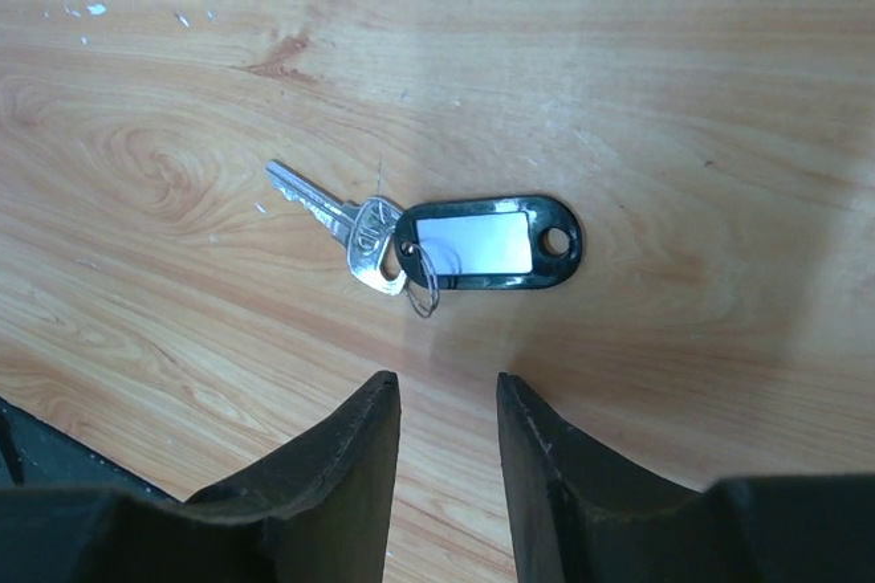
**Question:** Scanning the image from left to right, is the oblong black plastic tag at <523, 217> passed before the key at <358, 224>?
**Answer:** no

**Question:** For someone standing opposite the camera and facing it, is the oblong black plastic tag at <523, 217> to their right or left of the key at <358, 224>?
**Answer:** left

